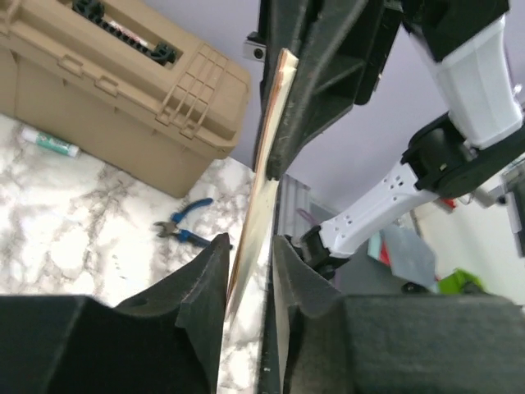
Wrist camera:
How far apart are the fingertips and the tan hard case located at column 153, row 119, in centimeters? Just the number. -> 38.7
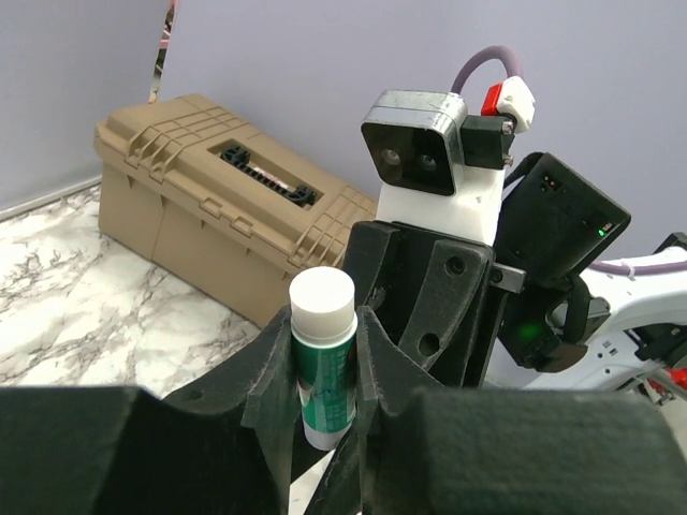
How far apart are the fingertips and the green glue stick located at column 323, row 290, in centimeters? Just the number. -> 3.5
